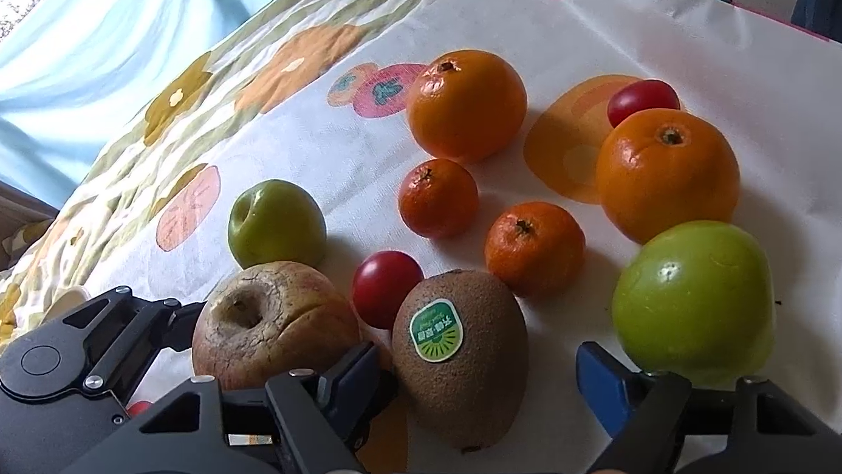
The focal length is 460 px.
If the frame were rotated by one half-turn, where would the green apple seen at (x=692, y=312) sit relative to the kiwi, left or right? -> left
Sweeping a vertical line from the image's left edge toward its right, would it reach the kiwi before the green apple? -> yes
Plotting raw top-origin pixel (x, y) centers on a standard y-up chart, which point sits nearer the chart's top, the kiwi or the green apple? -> the kiwi
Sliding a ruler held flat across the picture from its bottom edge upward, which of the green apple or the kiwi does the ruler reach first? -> the kiwi
